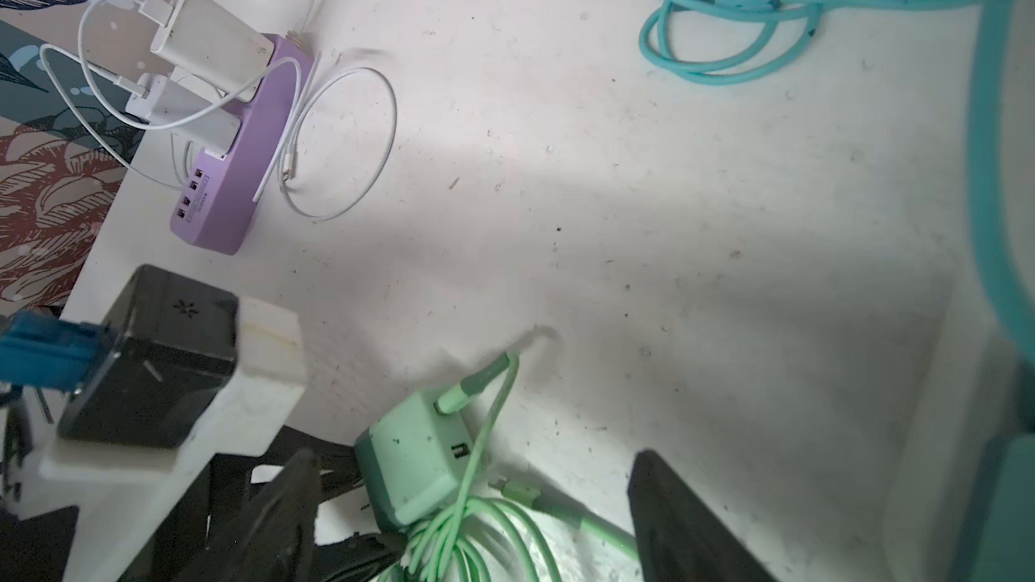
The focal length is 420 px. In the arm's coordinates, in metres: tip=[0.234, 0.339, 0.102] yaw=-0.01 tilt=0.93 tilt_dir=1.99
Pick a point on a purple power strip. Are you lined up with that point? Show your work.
Purple power strip: pixel (242, 155)
Going straight down, the gripper lands at: (582, 436)
Error right in the image ≈ -0.227 m
Error up in the image ≈ 0.169 m
Image right, in the arm's axes = (cos(yaw), sin(yaw)) = (cos(-0.01), sin(-0.01)) = (1.000, -0.010)
Image up, in the arm's axes = (-sin(yaw), cos(yaw)) = (0.010, 1.000)
Move = error right × image right + error up × image up = -0.227 × (1.000, -0.010) + 0.169 × (0.010, 1.000) = (-0.225, 0.171) m
Target = tip + move = (0.234, 0.339) + (-0.225, 0.171) = (0.009, 0.510) m
Length of the move = √((-0.225)² + 0.171²) = 0.283 m
Lined up (within 0.02 m)? 0.283 ≥ 0.02, so no
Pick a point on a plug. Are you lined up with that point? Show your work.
Plug: pixel (418, 465)
Going straight down, the gripper lands at: (582, 436)
Error right in the image ≈ -0.062 m
Error up in the image ≈ -0.011 m
Image right, in the arm's axes = (cos(yaw), sin(yaw)) = (cos(-0.01), sin(-0.01)) = (1.000, -0.010)
Image up, in the arm's axes = (-sin(yaw), cos(yaw)) = (0.010, 1.000)
Move = error right × image right + error up × image up = -0.062 × (1.000, -0.010) + (-0.011) × (0.010, 1.000) = (-0.062, -0.010) m
Target = tip + move = (0.234, 0.339) + (-0.062, -0.010) = (0.172, 0.329) m
Length of the move = √((-0.062)² + (-0.010)²) = 0.063 m
Lined up (within 0.02 m)? 0.063 ≥ 0.02, so no
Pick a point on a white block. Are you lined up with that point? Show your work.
White block: pixel (215, 39)
Going straight down, the gripper lands at: (582, 436)
Error right in the image ≈ -0.204 m
Error up in the image ≈ 0.221 m
Image right, in the arm's axes = (cos(yaw), sin(yaw)) = (cos(-0.01), sin(-0.01)) = (1.000, -0.010)
Image up, in the arm's axes = (-sin(yaw), cos(yaw)) = (0.010, 1.000)
Move = error right × image right + error up × image up = -0.204 × (1.000, -0.010) + 0.221 × (0.010, 1.000) = (-0.202, 0.223) m
Target = tip + move = (0.234, 0.339) + (-0.202, 0.223) = (0.032, 0.562) m
Length of the move = √((-0.202)² + 0.223²) = 0.301 m
Lined up (within 0.02 m)? 0.301 ≥ 0.02, so no
